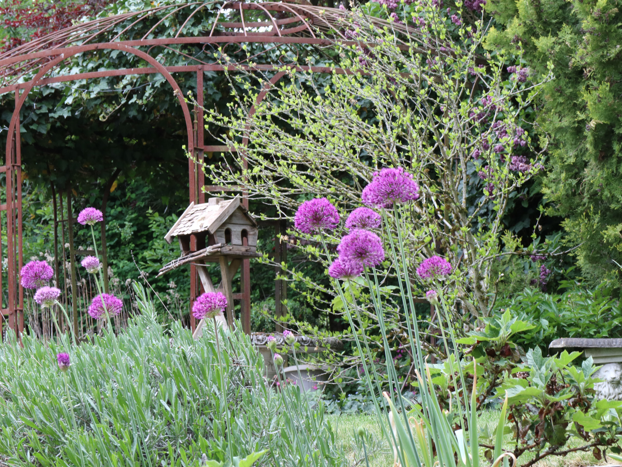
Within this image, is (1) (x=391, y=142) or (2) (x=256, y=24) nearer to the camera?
(1) (x=391, y=142)

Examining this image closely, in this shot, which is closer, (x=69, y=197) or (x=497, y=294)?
(x=497, y=294)

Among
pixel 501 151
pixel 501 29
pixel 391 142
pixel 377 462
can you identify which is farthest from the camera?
pixel 501 29

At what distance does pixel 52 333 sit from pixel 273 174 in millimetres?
2276

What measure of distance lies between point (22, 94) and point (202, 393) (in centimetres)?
642

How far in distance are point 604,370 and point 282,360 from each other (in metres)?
3.40

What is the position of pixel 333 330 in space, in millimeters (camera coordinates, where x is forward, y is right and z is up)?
(15040, 286, -1220)

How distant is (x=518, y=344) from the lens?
23.5ft

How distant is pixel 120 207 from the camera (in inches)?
739

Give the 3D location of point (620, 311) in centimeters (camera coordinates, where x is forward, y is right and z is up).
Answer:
(668, 173, -44)

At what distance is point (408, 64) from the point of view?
22.0 feet

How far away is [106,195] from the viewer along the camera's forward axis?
1356cm

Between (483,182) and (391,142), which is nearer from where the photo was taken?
(391,142)

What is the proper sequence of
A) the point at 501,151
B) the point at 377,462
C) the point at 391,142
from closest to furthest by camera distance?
the point at 377,462 → the point at 391,142 → the point at 501,151

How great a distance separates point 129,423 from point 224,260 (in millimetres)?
3220

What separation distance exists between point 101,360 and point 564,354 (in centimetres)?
161

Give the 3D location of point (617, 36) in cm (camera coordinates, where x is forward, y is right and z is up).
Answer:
(659, 169, 109)

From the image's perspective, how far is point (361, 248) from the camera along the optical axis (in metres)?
2.32

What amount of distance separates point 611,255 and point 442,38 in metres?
1.63

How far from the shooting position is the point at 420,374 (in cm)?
235

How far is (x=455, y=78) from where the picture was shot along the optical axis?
992 cm

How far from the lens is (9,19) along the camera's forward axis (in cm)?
1785

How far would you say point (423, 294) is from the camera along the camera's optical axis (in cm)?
735
